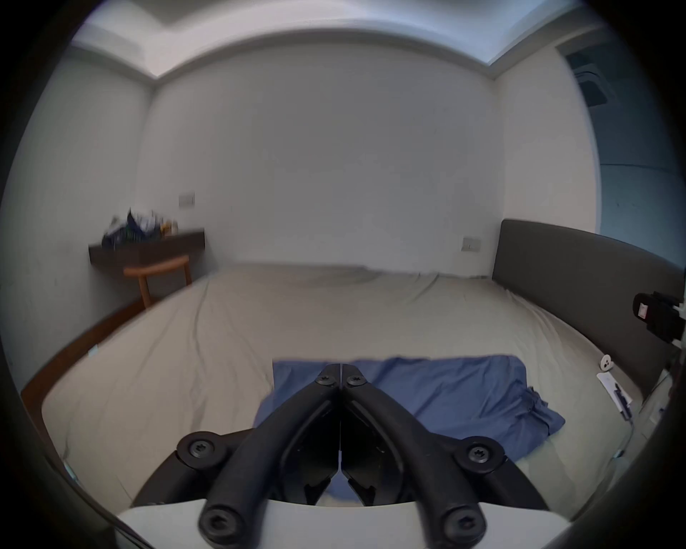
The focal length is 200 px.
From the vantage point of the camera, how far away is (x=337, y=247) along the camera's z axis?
1.333 m

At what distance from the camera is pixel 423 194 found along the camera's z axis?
1.234m

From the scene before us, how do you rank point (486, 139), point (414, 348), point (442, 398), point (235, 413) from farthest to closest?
point (486, 139)
point (414, 348)
point (442, 398)
point (235, 413)

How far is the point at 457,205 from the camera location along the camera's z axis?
124.8cm

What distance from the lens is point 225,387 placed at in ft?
1.165

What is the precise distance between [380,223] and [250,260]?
93.0 centimetres

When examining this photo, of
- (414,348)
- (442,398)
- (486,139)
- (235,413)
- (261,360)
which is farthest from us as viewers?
(486,139)

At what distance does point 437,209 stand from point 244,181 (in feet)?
4.407

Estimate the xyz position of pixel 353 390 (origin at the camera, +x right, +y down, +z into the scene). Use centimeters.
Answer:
(0.4, 4.9, 7.9)

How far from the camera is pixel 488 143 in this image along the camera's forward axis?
1.096 m

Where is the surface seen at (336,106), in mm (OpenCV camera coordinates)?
(-50, -1135, 1060)

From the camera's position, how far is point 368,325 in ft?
2.236

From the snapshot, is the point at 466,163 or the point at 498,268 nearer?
the point at 466,163

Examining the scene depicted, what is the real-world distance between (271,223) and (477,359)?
4.338ft

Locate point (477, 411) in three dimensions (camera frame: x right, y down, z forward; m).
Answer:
(0.289, 0.294, 0.313)

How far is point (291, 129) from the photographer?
110.3 centimetres

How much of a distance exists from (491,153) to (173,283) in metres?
2.488

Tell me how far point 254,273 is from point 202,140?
1.160m

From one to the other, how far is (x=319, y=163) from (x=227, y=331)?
1.108m

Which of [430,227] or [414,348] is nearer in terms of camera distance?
[414,348]

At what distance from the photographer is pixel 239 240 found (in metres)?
1.309

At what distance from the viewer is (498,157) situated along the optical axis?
112.0 cm

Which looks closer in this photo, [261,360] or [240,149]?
[261,360]
